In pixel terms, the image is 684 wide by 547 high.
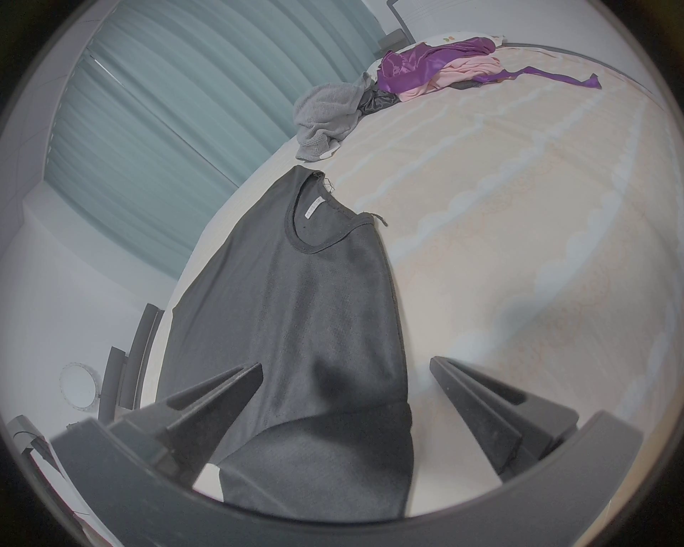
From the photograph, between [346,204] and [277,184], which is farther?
[277,184]

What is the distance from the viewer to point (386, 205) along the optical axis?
15.6 centimetres

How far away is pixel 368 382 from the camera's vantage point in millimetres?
87

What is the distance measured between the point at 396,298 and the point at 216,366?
0.222 metres

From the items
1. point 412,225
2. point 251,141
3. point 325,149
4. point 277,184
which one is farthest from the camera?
point 251,141

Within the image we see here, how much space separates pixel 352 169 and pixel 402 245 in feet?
0.528

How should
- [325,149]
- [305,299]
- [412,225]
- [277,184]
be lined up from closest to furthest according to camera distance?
[412,225], [305,299], [325,149], [277,184]

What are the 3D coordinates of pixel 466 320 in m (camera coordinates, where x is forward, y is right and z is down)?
(0.081, 0.063, 0.024)

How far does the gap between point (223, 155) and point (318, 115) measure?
1.385m

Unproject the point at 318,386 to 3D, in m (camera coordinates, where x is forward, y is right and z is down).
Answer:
(0.101, -0.014, 0.069)

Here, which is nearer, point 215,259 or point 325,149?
point 325,149

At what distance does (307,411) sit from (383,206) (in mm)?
168

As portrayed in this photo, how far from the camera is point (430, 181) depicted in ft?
0.461

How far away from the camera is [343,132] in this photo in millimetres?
338

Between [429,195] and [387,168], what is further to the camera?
[387,168]

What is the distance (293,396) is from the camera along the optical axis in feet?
0.349

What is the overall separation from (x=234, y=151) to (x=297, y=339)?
1.656m

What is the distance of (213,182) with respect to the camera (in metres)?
1.282

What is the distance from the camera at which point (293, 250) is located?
19.7 cm

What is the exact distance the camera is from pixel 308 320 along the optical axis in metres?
0.137

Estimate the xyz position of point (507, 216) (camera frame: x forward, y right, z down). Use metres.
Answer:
(0.089, 0.105, -0.036)

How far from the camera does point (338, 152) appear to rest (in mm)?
300

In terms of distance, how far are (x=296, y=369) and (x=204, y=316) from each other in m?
0.255
